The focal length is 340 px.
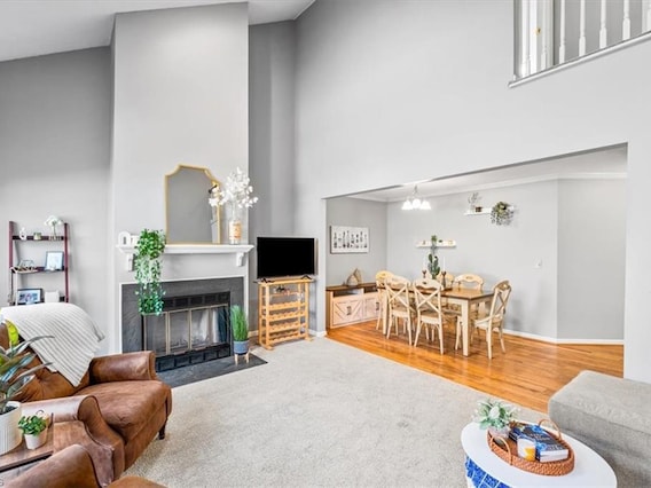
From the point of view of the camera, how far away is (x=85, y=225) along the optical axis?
418 cm

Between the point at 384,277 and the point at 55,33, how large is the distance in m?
5.25

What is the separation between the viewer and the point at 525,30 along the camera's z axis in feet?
10.0

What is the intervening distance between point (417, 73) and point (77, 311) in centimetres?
404

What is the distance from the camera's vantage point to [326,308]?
574 centimetres

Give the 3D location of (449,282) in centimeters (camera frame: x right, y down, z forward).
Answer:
(203, 63, 556)

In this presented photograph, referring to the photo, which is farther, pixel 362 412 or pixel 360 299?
pixel 360 299

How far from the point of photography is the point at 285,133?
219 inches

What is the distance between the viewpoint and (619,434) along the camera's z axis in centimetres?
185

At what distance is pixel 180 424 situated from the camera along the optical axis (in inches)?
104

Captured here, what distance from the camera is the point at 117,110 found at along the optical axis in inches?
147

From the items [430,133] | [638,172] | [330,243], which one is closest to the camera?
[638,172]

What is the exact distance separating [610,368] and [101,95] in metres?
7.06

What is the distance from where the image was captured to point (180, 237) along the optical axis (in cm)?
408

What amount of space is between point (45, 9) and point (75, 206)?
2.06 m

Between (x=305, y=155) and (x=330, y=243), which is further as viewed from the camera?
(x=330, y=243)

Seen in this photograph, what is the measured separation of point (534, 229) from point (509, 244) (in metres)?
0.43

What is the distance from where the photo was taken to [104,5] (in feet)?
11.7

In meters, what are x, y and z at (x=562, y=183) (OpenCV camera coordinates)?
(3.46, -0.88, 4.99)

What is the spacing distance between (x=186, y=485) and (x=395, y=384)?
2114 millimetres

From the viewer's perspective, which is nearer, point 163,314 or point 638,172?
point 638,172

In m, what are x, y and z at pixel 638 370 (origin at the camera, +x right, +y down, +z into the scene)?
(2.19, 0.89, 2.39)

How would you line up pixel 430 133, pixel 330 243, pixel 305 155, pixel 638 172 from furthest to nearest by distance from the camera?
pixel 330 243 > pixel 305 155 > pixel 430 133 > pixel 638 172
